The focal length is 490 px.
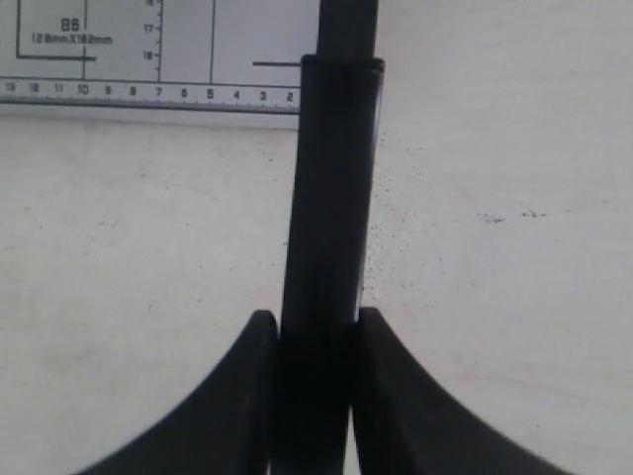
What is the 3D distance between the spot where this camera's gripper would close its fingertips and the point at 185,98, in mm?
107

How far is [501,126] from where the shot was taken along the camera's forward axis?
20.0cm

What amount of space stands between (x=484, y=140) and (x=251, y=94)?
0.096 meters

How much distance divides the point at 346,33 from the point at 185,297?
0.162 meters

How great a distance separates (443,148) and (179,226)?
12.2 cm

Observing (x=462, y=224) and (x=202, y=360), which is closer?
(x=462, y=224)

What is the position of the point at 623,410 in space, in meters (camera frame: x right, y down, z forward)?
(0.126, 0.079, 0.201)

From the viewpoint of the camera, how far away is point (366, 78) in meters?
0.095

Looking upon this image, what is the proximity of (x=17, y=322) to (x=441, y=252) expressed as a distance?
0.670 feet

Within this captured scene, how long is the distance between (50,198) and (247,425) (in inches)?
7.90

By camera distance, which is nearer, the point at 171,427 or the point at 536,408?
the point at 171,427

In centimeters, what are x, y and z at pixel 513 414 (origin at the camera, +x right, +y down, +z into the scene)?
(8.4, 8.3, 20.7)

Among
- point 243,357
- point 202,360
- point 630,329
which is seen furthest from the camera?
point 202,360

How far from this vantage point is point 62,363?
9.34 inches

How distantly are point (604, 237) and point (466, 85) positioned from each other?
0.082 metres

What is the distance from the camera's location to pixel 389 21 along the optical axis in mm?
203

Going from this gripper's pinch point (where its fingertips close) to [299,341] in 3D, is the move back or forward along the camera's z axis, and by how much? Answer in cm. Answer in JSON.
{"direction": "back", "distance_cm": 2.1}

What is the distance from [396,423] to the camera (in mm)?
71

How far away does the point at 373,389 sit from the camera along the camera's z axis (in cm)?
8.3

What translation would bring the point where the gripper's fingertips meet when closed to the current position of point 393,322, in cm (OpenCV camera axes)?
(3.4, 1.4, 9.2)

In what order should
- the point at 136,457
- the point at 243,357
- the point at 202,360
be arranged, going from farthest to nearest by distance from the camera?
the point at 202,360 > the point at 243,357 > the point at 136,457

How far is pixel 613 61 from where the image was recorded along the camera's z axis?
0.192m

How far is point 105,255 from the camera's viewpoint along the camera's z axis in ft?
0.754

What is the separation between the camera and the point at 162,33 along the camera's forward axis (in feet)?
0.587

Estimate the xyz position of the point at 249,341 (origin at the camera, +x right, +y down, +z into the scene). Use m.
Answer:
(-0.013, 0.025, 0.097)

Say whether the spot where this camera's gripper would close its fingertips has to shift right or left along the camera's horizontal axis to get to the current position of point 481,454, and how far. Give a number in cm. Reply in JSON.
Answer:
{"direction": "right", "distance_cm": 2.2}

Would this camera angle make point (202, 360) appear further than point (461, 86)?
Yes
